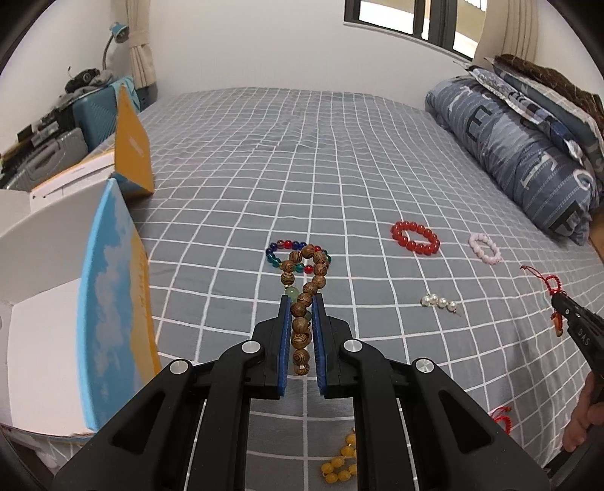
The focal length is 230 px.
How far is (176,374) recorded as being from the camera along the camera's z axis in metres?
0.056

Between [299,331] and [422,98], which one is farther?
[422,98]

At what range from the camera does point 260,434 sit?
14.0 centimetres

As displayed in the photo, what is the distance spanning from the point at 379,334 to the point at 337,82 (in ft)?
3.595

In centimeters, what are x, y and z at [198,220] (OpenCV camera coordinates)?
(-14.8, -4.0, 31.4)

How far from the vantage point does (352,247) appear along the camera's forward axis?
0.962 ft

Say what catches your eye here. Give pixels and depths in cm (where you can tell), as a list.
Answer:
- grid-patterned bed [340, 159]: 51.3 cm
- red bead bracelet [415, 238]
- wooden bead bracelet [304, 291]

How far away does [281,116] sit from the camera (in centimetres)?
73.2

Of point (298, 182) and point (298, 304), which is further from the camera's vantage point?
point (298, 182)

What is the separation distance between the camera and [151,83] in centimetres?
77.2

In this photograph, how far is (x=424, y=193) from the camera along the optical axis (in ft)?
1.419

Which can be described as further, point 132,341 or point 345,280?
point 345,280

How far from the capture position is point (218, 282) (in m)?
0.240

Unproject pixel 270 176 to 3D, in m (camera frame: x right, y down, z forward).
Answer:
(-0.057, -0.136, 0.425)

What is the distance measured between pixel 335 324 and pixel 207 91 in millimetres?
1195

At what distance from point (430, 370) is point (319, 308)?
0.188 ft

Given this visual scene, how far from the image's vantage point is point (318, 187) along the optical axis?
0.404m

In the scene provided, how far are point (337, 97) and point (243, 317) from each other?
1.000 meters
